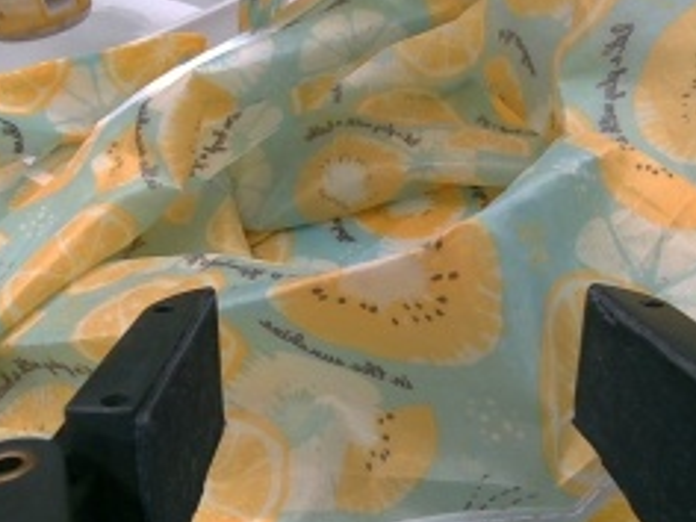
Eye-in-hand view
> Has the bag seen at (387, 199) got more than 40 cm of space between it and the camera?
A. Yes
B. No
B
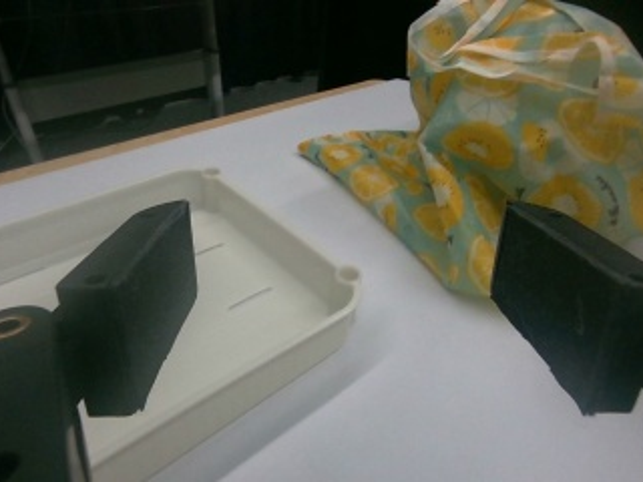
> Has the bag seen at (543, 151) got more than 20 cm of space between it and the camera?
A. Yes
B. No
A
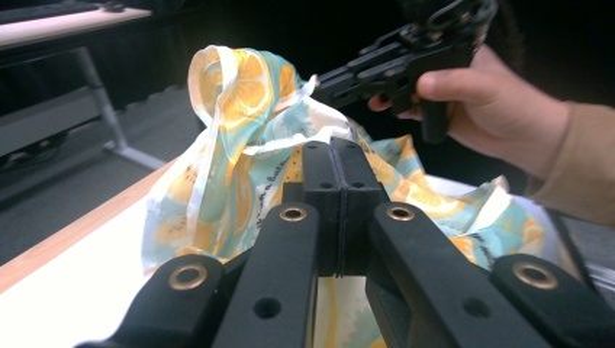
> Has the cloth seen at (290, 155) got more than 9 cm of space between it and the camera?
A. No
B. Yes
B
